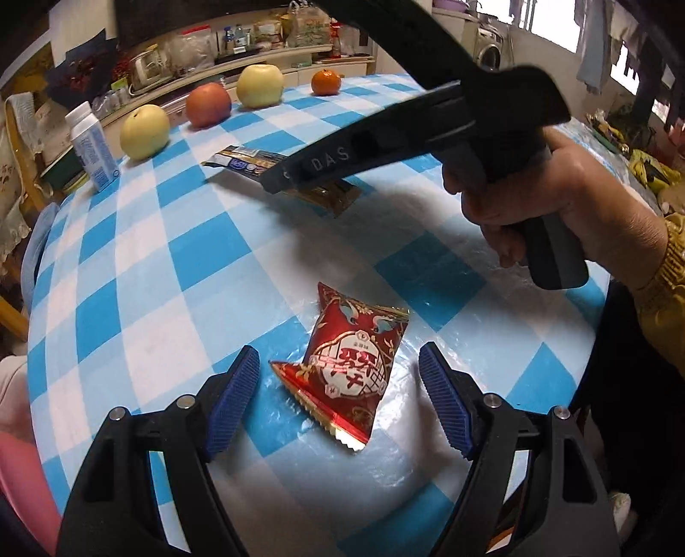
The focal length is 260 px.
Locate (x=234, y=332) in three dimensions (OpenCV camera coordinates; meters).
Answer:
(-0.059, 0.030, 0.138)

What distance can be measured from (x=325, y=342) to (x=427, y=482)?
0.286 ft

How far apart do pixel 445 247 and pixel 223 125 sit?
13.78 inches

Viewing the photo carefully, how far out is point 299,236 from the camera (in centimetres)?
18.0

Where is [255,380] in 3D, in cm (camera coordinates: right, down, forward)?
(-3.9, 4.8, 11.3)

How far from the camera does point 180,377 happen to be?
12.1cm

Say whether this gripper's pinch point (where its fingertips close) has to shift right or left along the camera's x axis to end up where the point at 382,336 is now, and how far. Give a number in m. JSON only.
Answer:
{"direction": "right", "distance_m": 0.020}

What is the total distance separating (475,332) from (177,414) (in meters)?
0.15

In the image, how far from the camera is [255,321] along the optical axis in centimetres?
14.2

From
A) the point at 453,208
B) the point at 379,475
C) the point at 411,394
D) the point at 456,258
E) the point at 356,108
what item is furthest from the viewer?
the point at 356,108

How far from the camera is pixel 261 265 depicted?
165 mm

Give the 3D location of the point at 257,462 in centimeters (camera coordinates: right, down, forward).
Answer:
(-3.9, 8.7, 9.9)

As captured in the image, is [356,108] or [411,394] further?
[356,108]

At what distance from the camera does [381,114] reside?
0.07 m

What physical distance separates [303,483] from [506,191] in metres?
0.16

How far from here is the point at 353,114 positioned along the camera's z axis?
12.49 inches

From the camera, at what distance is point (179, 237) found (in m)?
0.18

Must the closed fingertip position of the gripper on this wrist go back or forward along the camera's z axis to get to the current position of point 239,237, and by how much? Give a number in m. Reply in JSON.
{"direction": "forward", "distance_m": 0.049}

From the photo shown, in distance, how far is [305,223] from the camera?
0.19 m

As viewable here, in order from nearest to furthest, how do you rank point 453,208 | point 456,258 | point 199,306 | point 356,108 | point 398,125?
point 398,125
point 199,306
point 456,258
point 453,208
point 356,108

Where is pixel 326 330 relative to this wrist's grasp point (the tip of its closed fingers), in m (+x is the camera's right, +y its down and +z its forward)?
(-0.005, -0.013, -0.017)

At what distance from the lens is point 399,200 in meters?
0.20

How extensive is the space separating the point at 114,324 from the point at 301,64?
1.63m

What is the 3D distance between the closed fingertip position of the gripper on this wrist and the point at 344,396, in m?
0.04

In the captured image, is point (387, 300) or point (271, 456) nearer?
point (271, 456)

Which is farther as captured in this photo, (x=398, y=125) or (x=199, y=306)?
(x=199, y=306)

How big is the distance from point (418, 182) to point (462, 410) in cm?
20.1
